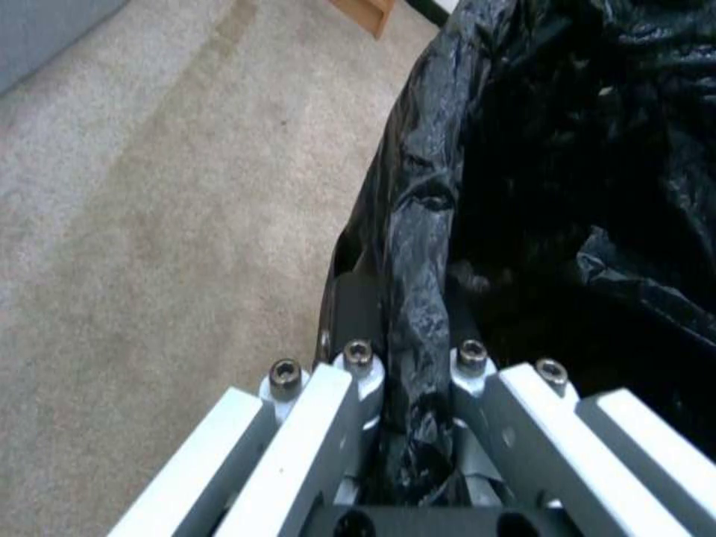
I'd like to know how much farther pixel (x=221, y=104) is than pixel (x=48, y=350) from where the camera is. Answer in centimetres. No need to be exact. About 25 centimetres
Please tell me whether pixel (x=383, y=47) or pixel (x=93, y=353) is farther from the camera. Pixel (x=383, y=47)
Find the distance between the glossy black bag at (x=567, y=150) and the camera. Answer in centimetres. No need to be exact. About 19 centimetres
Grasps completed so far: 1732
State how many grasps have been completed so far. So far, 1732 grasps have been completed.
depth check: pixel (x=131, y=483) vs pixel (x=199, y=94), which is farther Pixel (x=199, y=94)
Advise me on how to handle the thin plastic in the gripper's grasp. Hold it firmly but pull gently and slowly, since thin plastic can stretch or tear.
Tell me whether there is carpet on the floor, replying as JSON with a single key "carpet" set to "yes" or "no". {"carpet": "yes"}
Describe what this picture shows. A robot gripper holds the edge of an open, glossy black plastic bag above a beige carpet.
